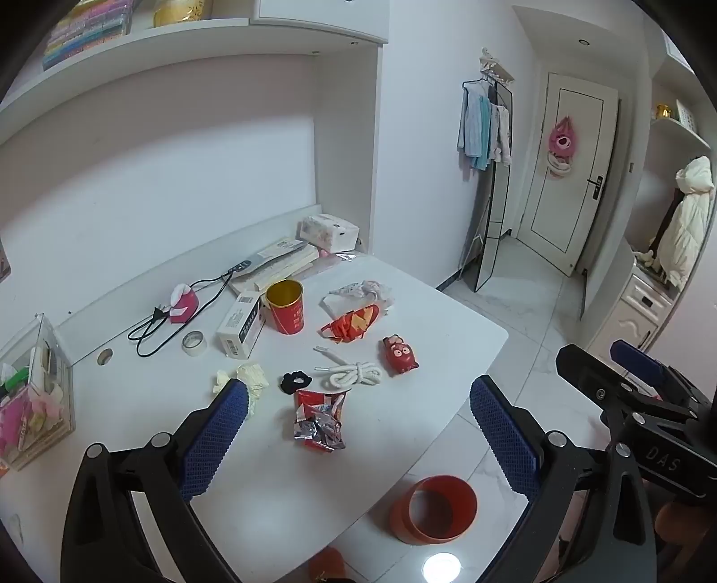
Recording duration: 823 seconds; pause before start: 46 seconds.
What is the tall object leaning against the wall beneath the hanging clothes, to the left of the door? It is a tall mirror with a dark frame.
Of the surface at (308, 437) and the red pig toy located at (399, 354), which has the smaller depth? surface at (308, 437)
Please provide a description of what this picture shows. The picture shows a white desk scattered with small items such as wrappers, cables and a cup, with gripper arms in the foreground and a hallway leading to a white door in the background.
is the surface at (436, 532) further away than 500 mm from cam Yes.
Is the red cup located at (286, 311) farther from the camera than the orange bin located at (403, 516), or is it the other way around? orange bin
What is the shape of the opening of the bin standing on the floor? The opening of the bin is round.
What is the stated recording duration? 823 seconds
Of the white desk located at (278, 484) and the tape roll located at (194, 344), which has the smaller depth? white desk
